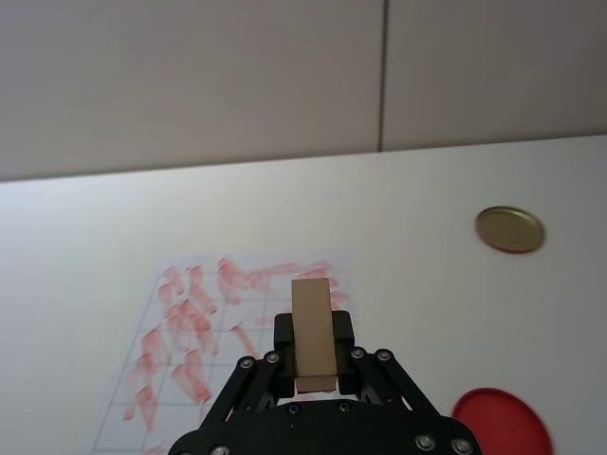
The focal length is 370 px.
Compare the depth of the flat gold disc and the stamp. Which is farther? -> The flat gold disc
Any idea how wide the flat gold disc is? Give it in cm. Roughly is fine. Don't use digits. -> Seven centimetres
